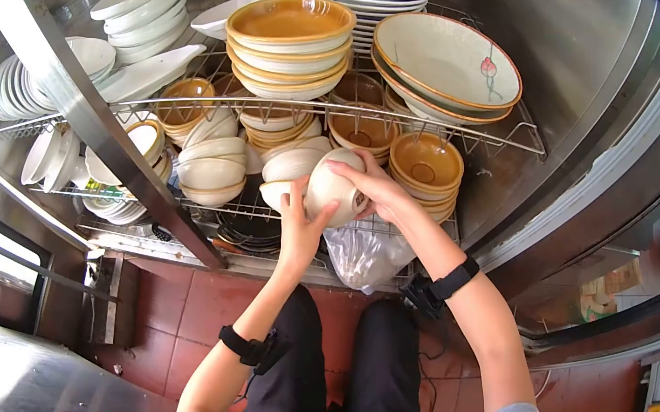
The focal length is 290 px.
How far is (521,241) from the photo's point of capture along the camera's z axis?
0.297m

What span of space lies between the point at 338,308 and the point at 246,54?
74.1 cm

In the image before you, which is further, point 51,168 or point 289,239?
point 51,168

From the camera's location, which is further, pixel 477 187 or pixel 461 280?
pixel 477 187

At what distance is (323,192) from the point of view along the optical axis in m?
0.398

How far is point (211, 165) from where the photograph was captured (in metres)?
0.453

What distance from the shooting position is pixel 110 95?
0.311 metres

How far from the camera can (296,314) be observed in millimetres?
564

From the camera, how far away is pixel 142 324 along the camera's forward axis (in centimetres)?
73.7

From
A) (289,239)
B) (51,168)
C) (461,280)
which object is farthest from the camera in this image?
(51,168)

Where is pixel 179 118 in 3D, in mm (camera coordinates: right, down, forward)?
(-312, -194, 533)

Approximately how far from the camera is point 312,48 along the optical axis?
0.772 feet

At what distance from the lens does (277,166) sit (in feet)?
1.563

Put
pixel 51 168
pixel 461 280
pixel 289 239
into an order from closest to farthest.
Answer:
pixel 461 280
pixel 289 239
pixel 51 168

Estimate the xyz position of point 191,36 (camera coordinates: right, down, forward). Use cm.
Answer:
(-23.4, -31.9, 41.3)

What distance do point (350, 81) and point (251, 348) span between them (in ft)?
1.801

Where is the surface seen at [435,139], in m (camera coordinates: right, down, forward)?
(0.188, -0.116, 0.472)

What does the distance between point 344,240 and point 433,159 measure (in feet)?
0.898

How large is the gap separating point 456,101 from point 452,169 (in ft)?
0.847

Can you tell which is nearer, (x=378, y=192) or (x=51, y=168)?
(x=378, y=192)

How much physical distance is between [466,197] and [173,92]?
0.610m

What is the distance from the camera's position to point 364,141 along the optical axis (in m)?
0.541

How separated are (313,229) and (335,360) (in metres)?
0.550
